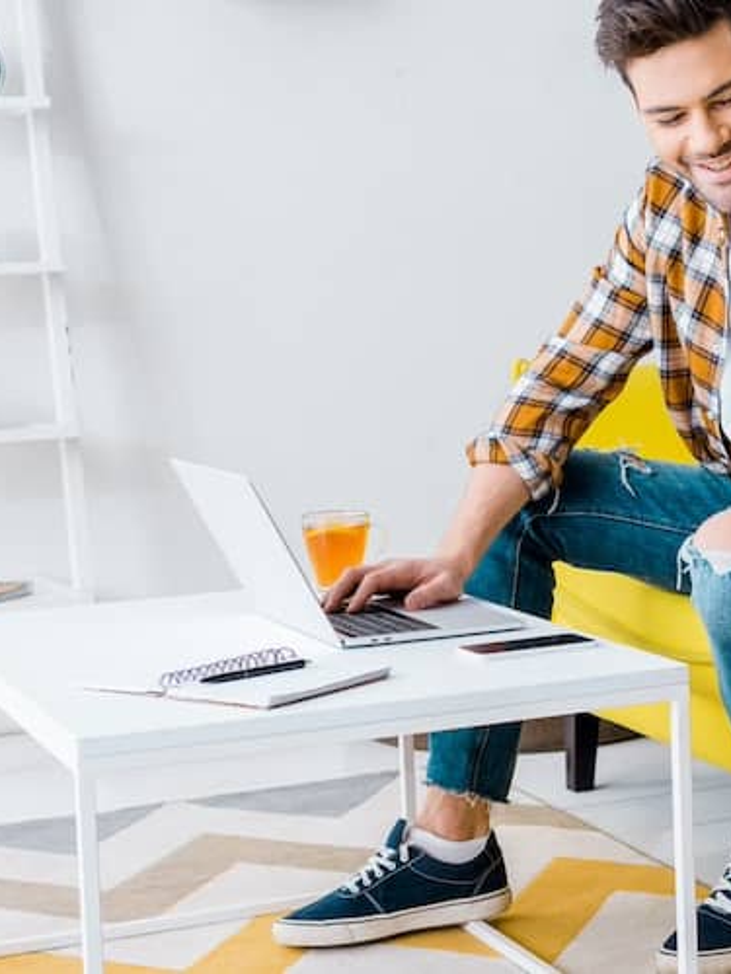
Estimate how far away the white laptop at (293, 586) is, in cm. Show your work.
Opposite edges: (169, 462), (516, 631)
True size parallel to the image plane ≈ 36.2 cm
Size in the image = √((516 − 169)² + (631 − 462)²) = 386 px
Focal length ≈ 2190 px
Distance from the camera = focal length × true size ÷ size in the image = 2190 × 36.2 ÷ 386 = 205.4 cm
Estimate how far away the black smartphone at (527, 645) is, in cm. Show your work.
Opposite edges: (466, 652), (590, 637)
True size parallel to the image plane ≈ 10.9 cm
Size in the image = √((590 − 466)² + (652 − 637)²) = 125 px
Distance from the camera = focal length × true size ÷ size in the image = 2190 × 10.9 ÷ 125 = 191.0 cm
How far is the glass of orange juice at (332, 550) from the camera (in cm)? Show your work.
Opposite edges: (325, 510), (325, 591)
True size parallel to the image plane ≈ 9.3 cm
Size in the image = 591 − 510 = 81 px
Distance from the camera = focal length × true size ÷ size in the image = 2190 × 9.3 ÷ 81 = 251.4 cm
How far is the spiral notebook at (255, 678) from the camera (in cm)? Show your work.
Opposite edges: (88, 689), (388, 670)
True size parallel to the image plane ≈ 24.5 cm
Size in the image = √((388 − 88)² + (689 − 670)²) = 301 px
Distance from the camera = focal length × true size ÷ size in the image = 2190 × 24.5 ÷ 301 = 178.3 cm
